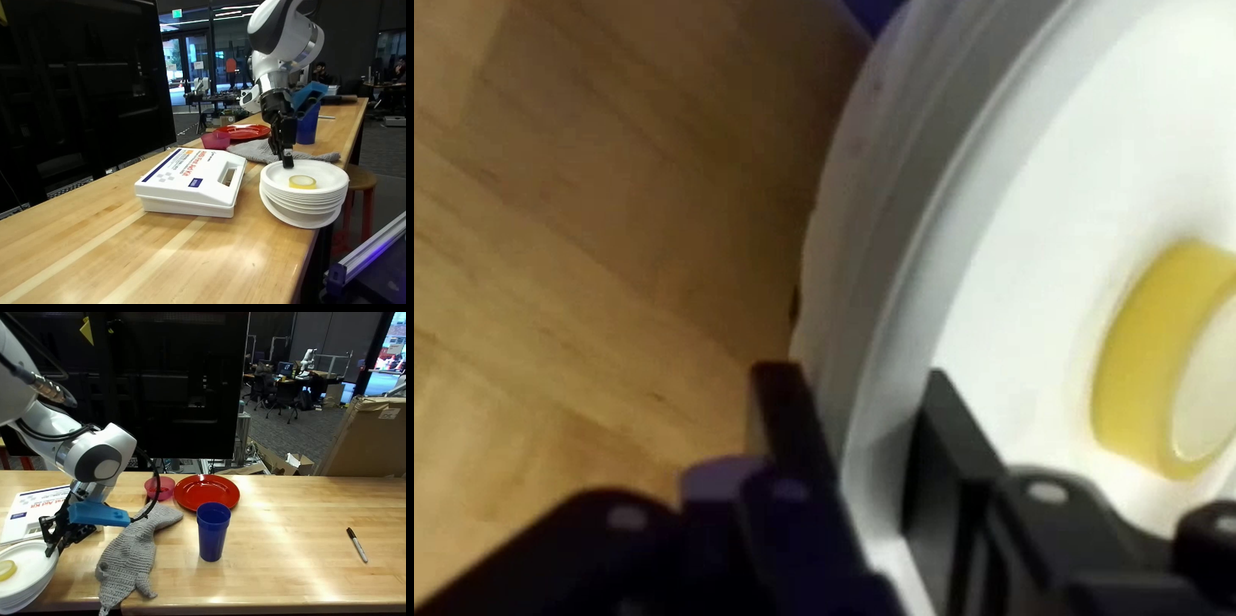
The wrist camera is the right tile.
**Question:** quick q: the surface at x=1155, y=549 under 10 in from the cam? Yes or no?
**Answer:** Yes

**Question:** Where along the depth axis is the yellow tape roll at x=1181, y=361, counting from the camera?
**Answer:** It's roughly 8.5 in from the lens.

**Question:** Looking at this photo, what's the depth of the surface at x=1002, y=350?
**Answer:** That's 8.0 in.

**Question:** Where along the depth axis is the surface at x=1004, y=553, counting from the camera?
**Answer:** About 5.0 in.

**Question:** Could you check which is nearer to the camera, the surface at x=689, y=515 or the surface at x=577, y=385?
**Answer:** It's the surface at x=689, y=515.

